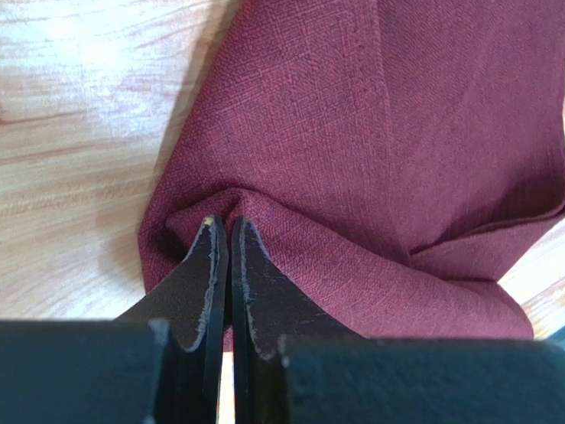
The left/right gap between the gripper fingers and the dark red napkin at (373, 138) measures 2.1 inches to the right.
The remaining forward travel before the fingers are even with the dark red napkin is 1.9 inches.
